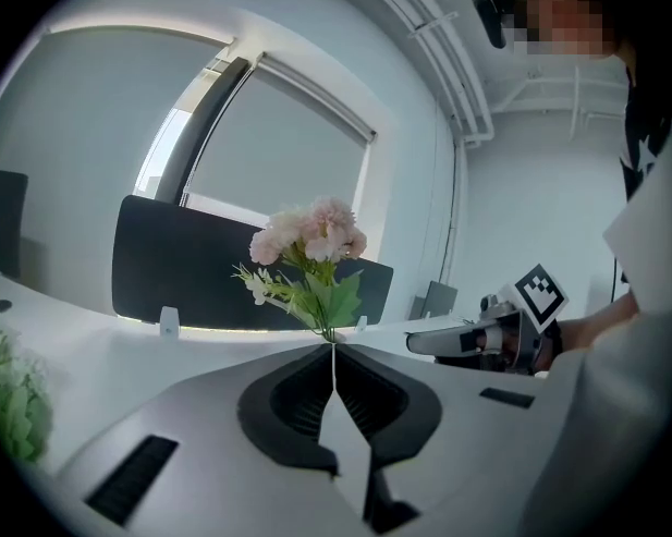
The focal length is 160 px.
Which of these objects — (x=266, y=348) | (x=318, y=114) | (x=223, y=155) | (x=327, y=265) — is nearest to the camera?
(x=327, y=265)

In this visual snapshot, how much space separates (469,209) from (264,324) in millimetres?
2078

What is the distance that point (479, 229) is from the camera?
135.6 cm

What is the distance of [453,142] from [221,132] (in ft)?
6.950

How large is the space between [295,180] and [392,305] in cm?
75.1

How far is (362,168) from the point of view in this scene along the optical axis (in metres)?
0.796

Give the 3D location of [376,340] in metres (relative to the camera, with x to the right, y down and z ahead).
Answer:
(0.135, 0.241, 0.517)

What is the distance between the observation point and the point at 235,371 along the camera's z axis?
0.062 metres

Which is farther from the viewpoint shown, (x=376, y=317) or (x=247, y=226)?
(x=376, y=317)

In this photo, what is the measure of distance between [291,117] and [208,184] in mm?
435

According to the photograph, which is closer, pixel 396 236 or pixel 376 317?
pixel 376 317

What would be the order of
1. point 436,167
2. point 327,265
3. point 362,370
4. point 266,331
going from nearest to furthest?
point 362,370 → point 327,265 → point 266,331 → point 436,167

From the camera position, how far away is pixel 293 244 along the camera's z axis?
0.173 m

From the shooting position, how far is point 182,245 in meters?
0.230

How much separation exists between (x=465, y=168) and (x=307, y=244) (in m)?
2.141

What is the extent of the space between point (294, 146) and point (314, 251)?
634 millimetres

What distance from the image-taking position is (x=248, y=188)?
0.496 m

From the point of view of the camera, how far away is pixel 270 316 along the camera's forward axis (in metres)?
0.362

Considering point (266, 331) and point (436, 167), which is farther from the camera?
point (436, 167)

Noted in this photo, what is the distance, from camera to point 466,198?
1388 millimetres

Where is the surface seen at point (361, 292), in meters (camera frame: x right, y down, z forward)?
(0.082, 0.079, 0.531)

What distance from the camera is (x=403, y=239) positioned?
796mm

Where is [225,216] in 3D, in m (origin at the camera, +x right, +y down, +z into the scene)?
(-0.383, -0.182, 0.494)
